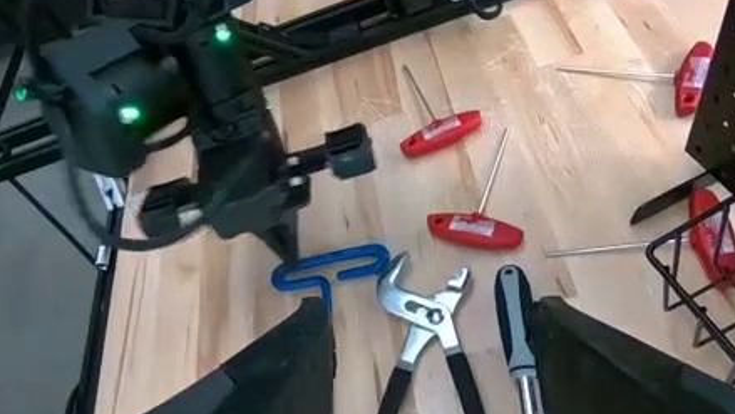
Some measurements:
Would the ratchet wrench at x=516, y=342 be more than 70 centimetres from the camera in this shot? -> no
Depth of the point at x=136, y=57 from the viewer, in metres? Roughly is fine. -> approximately 0.31 metres
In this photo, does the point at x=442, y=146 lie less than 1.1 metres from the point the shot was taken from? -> yes
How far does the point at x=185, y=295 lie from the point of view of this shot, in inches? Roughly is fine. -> approximately 20 inches
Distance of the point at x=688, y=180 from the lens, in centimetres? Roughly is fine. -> approximately 40 centimetres
